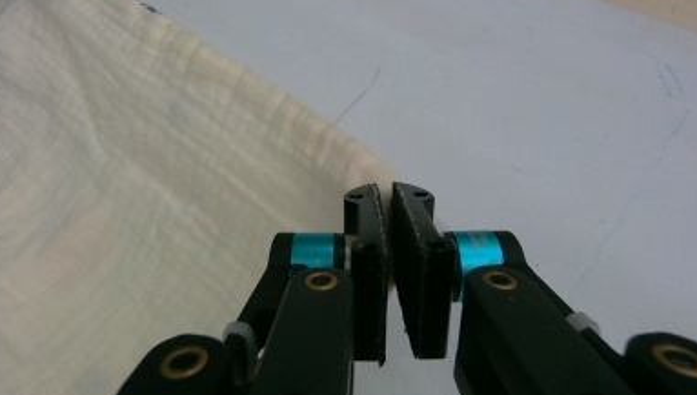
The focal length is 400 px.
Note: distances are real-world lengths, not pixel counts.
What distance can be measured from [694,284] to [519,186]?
7.0cm

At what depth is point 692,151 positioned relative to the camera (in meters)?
0.171

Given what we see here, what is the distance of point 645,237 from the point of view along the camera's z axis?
0.512ft

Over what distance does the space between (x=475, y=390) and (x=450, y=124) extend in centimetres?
14.5

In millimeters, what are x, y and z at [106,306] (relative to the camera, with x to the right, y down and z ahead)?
(-104, 47, 168)

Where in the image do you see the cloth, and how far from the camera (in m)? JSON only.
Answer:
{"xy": [95, 195], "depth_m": 0.198}

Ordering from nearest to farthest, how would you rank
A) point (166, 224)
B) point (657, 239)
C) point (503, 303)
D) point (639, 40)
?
1. point (503, 303)
2. point (657, 239)
3. point (166, 224)
4. point (639, 40)

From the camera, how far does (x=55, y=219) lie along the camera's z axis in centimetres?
19.4

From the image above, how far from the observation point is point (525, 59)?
208 mm

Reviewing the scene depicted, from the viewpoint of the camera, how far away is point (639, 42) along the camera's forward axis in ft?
0.670

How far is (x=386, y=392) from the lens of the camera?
0.140 meters

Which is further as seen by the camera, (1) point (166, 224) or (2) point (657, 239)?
(1) point (166, 224)

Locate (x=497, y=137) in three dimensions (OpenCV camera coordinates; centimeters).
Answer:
(7.0, -2.8, 18.7)

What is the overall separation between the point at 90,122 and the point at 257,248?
13.0 cm

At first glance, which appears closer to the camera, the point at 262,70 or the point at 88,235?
the point at 88,235

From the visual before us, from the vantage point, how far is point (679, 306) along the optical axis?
5.61 inches

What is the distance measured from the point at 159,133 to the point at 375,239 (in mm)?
158

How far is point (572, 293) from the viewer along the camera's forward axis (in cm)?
14.9
